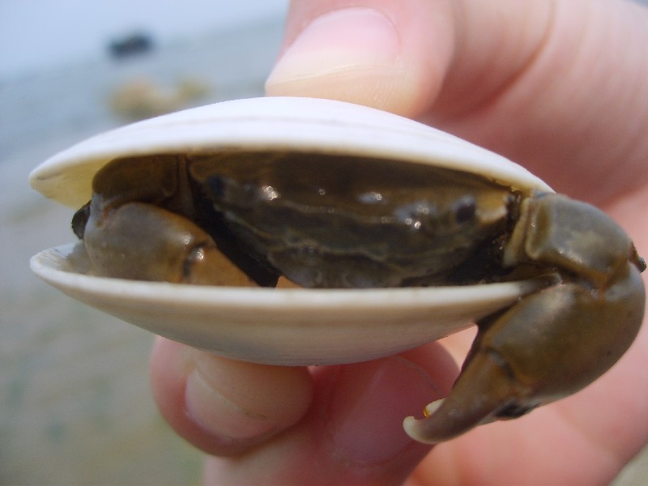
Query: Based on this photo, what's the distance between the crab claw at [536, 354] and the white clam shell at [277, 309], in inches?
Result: 1.0 inches
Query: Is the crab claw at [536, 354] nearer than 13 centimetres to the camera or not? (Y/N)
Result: Y
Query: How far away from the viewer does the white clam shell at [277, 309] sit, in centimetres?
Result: 6.8 centimetres
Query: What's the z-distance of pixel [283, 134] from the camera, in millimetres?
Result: 70 millimetres
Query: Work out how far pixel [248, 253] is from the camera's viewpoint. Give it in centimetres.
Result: 9.0 centimetres
